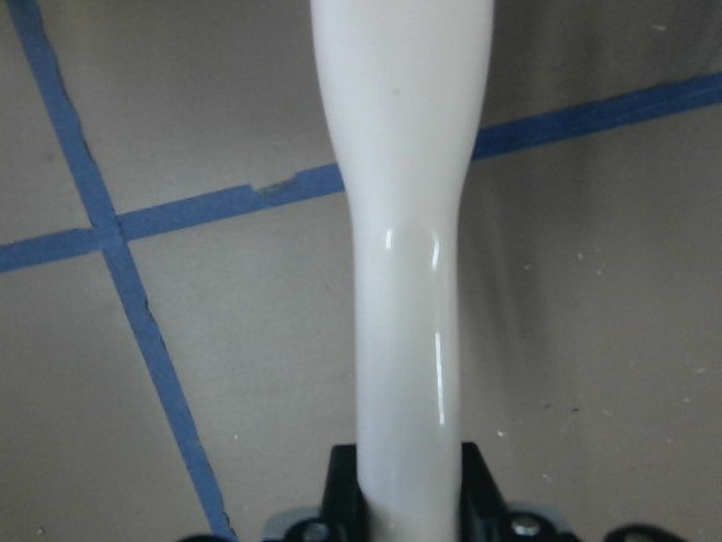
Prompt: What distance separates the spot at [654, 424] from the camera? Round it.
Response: 9 in

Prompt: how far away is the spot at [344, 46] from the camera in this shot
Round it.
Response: 5 in

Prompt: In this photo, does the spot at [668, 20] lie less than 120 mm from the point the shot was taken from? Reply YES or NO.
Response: NO

